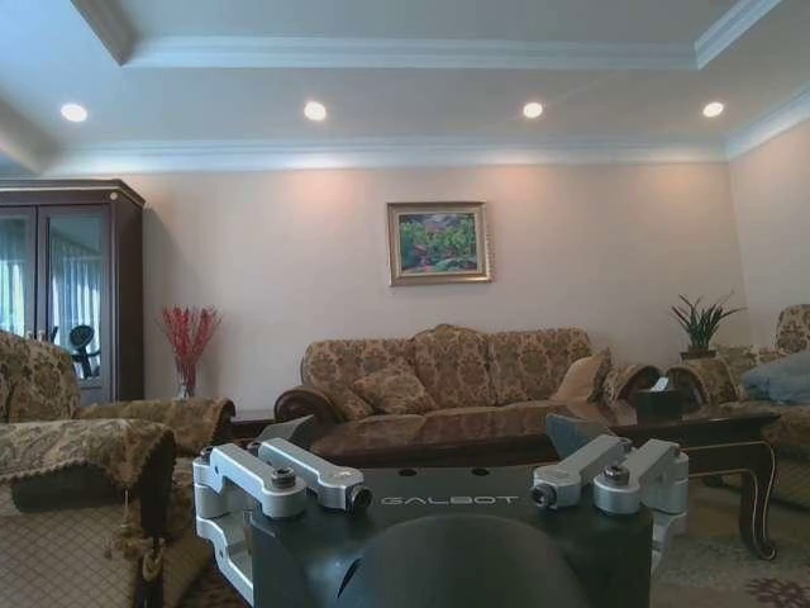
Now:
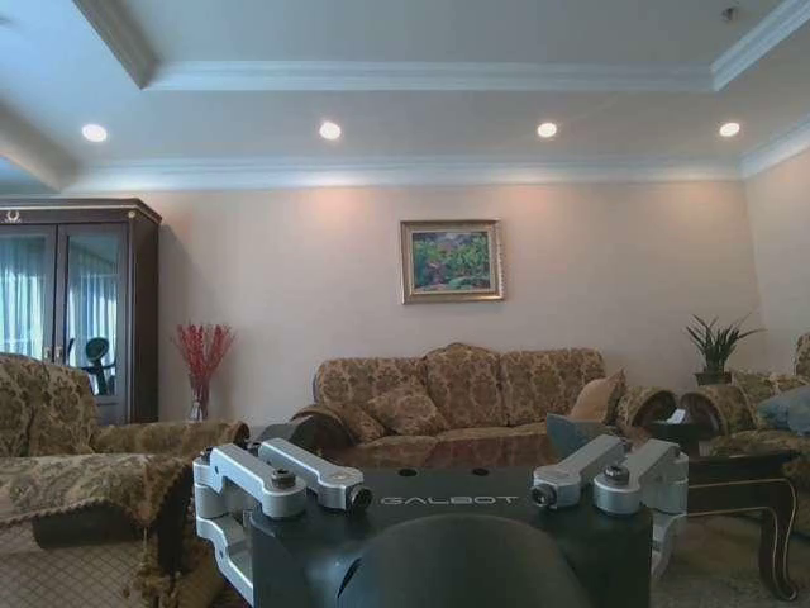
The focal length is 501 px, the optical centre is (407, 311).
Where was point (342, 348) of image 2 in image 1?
[329, 331]
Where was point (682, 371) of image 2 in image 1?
[667, 347]
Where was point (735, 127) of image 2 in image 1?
[719, 107]
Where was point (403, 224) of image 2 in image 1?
[389, 206]
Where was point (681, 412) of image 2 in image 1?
[664, 380]
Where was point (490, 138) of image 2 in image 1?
[476, 119]
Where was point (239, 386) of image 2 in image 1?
[226, 370]
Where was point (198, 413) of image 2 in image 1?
[184, 395]
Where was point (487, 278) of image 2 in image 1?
[474, 259]
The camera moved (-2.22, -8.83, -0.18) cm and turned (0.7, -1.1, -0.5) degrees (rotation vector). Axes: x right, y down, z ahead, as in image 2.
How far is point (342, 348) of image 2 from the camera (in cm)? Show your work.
Same point in image 1: (329, 331)
Lens distortion: small
Without the rotation = (329, 331) rotated by (-0.7, 1.1, 0.5) degrees = (339, 336)
Disparity in y = 336 - 348 = -12 px
Pixels from centre = 336 - 311 = 25 px
Depth = (focal length * move down - pixels from centre * move ahead) / disparity = (501 * (-8.83) - 25 * (-0.18)) / (-12) = (-4423.83 - (-4.5)) / (-12) = -4419.33 / (-12) = 368.3 cm
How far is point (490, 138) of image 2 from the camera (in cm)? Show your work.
Same point in image 1: (476, 119)
Lens distortion: small
Without the rotation = (476, 119) rotated by (-0.7, 1.1, 0.5) degrees = (487, 126)
Disparity in y = 126 - 138 = -12 px
Pixels from centre = 126 - 311 = -185 px
Depth = (focal length * move down - pixels from centre * move ahead) / disparity = (501 * (-8.83) - (-185) * (-0.18)) / (-12) = (-4423.83 - 33.3) / (-12) = -4457.13 / (-12) = 371.4 cm
